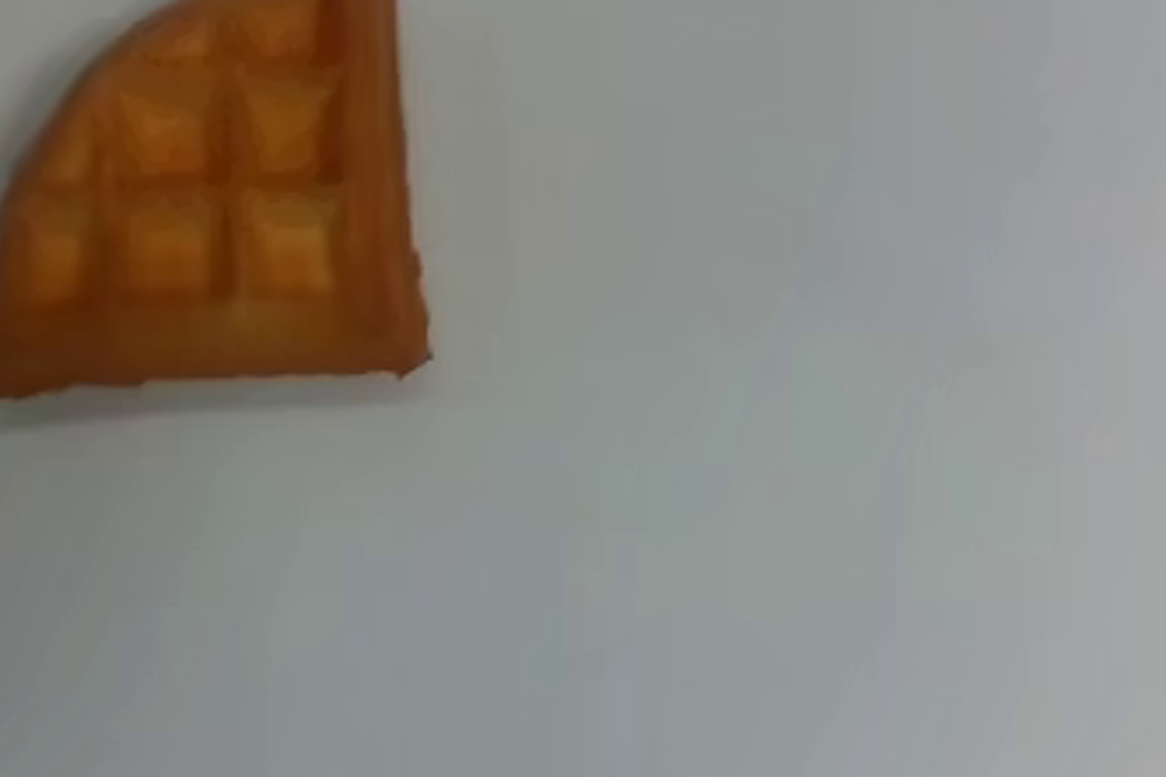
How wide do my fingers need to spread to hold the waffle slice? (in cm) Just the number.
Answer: 6.9
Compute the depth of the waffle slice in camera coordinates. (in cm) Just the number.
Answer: 38.3
